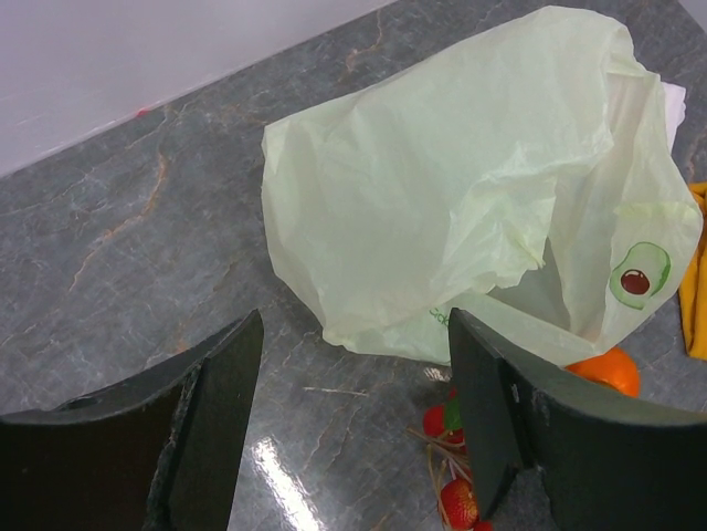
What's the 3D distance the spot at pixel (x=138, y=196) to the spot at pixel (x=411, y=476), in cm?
Best guess: 42.2 cm.
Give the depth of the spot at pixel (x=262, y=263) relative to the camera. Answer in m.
Roughly 0.478 m.
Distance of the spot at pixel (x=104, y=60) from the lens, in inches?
Approximately 16.9 in.
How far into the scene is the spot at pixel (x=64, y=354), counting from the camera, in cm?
Roughly 43.4 cm.
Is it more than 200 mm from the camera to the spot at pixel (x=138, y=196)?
Yes
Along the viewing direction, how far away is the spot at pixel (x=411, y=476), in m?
The spot at pixel (x=411, y=476) sits about 0.440 m away.
